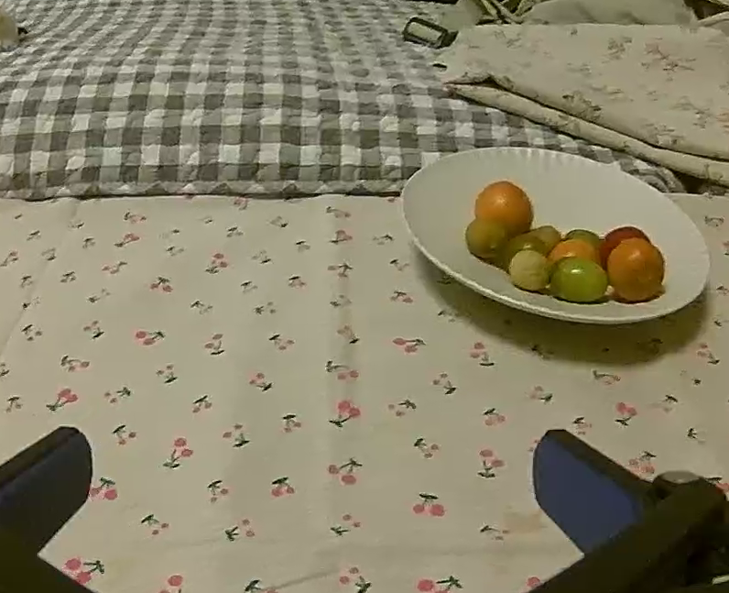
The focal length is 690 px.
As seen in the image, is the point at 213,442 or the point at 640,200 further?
the point at 640,200

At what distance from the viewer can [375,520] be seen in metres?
0.295

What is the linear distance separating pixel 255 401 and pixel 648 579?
290 mm

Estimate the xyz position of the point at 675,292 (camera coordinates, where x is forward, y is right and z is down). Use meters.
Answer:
(0.391, 0.192, -0.001)

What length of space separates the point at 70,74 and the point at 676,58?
23.27 inches

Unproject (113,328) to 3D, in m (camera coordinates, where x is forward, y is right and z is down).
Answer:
(0.386, -0.149, 0.020)

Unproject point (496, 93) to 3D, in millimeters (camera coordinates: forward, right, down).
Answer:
(550, 113, -170)

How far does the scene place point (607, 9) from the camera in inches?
27.90

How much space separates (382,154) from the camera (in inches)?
20.27

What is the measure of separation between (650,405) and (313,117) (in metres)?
0.328

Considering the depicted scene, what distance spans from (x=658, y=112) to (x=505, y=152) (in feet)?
0.625

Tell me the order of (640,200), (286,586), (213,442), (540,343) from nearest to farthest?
(286,586) < (213,442) < (540,343) < (640,200)

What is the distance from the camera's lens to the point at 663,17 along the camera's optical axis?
686 mm

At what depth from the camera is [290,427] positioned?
1.102 ft

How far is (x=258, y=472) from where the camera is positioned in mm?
311

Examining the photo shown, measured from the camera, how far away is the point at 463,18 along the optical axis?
789 millimetres

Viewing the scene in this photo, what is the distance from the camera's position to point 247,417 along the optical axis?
0.338 metres

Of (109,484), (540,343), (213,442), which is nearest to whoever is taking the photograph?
(109,484)

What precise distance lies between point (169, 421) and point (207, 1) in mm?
662

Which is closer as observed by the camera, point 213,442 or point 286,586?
point 286,586

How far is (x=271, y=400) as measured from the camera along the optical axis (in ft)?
1.148

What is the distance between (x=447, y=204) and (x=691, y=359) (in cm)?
19.7

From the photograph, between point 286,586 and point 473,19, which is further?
point 473,19
